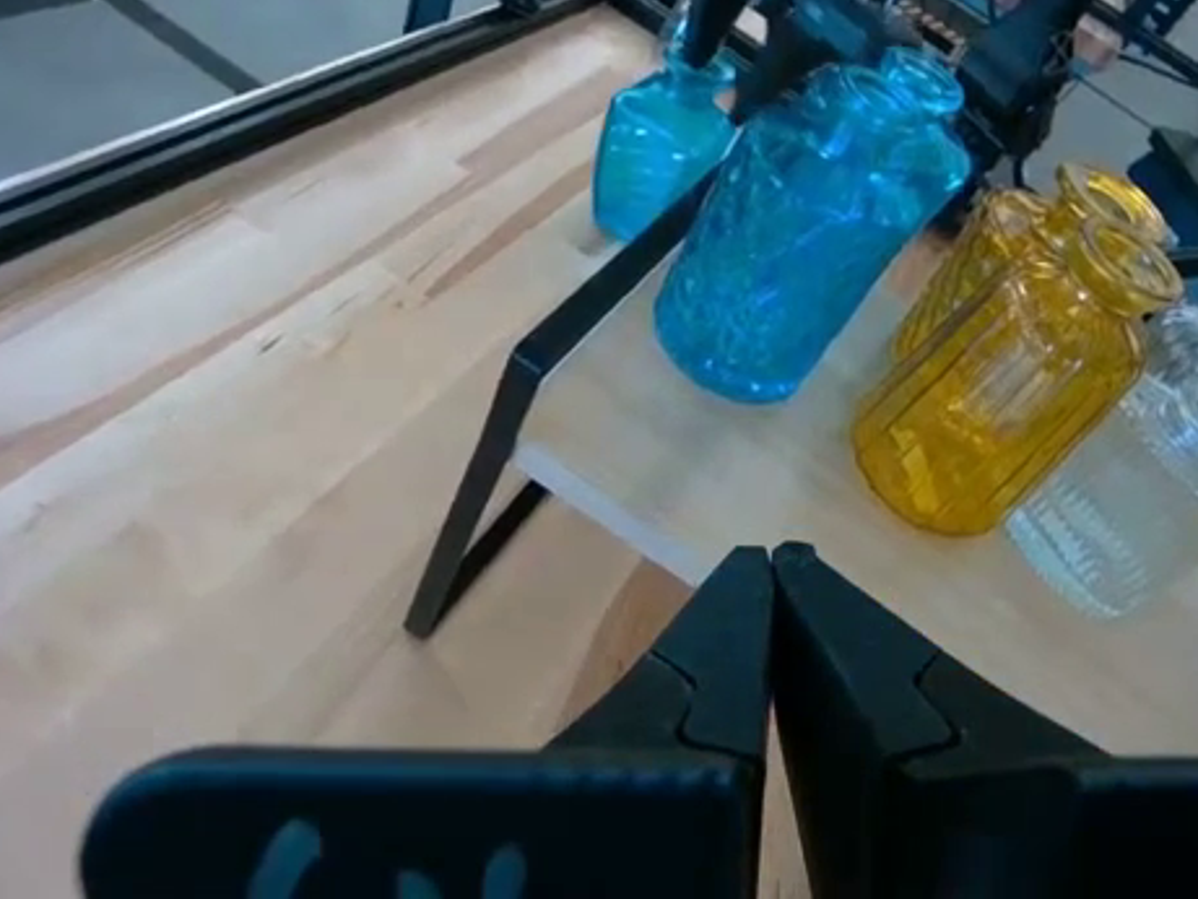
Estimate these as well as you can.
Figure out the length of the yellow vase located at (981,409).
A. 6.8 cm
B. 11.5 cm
B.
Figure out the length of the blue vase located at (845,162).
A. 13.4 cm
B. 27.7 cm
A.
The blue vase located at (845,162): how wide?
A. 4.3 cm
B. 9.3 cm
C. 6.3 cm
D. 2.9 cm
C.
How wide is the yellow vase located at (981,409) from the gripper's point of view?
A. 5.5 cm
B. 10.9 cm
A.
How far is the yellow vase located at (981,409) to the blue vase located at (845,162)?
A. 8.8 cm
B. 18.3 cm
A.
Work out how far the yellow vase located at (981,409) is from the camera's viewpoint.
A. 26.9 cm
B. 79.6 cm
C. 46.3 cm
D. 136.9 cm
A.
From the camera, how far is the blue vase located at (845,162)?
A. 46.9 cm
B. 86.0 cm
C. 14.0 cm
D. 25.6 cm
D.
